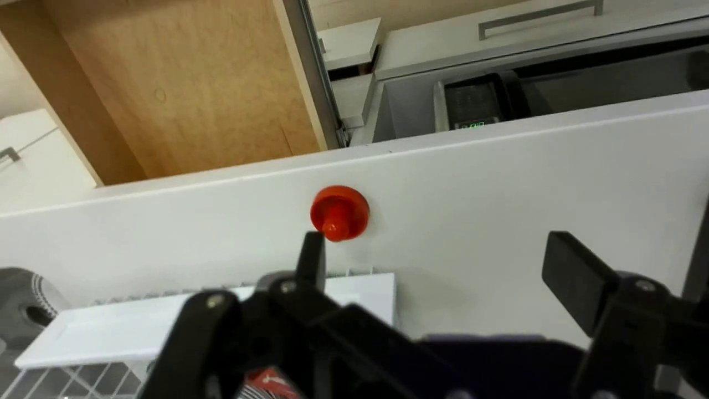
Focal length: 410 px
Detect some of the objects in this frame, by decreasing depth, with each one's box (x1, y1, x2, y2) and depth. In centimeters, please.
- white drawer: [0, 109, 57, 151], 116.7 cm
- white drawer: [317, 18, 382, 70], 98.5 cm
- white drawer: [375, 0, 709, 80], 92.9 cm
- white drawer: [331, 74, 375, 129], 80.1 cm
- white drawer: [0, 130, 96, 213], 77.1 cm
- wooden cabinet: [0, 0, 327, 185], 64.7 cm
- black electronic device: [434, 36, 709, 131], 64.2 cm
- red plastic knob: [310, 186, 369, 242], 50.6 cm

